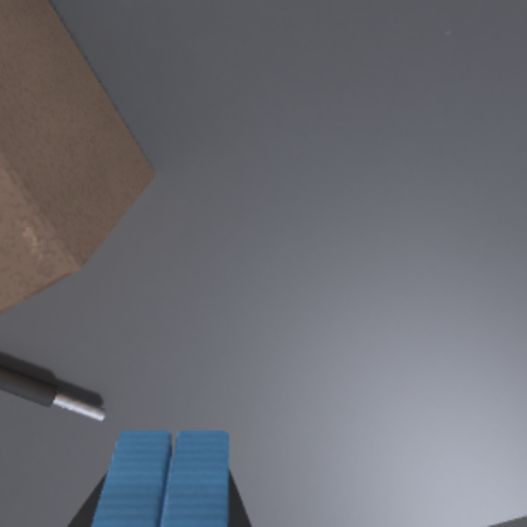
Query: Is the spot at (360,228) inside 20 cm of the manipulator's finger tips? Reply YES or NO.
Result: YES.
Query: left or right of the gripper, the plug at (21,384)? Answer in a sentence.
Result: To center on the plug at (21,384), the arm must translate left.
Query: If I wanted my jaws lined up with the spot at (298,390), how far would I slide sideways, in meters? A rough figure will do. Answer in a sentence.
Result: I need to move sideways to line up with the spot at (298,390), and the move is 0.03 m to the right.
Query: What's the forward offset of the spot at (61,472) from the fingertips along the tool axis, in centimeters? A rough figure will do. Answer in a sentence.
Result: Only counting the approach direction, the spot at (61,472) is forward of the fingertip plane by 9 cm.
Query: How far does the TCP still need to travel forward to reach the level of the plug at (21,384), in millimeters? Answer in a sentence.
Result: The remaining forward travel before the fingers are even with the plug at (21,384) is 82 mm.
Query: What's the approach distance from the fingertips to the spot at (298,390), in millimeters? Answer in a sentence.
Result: The axial distance from the jaws to the spot at (298,390) is 88 mm.
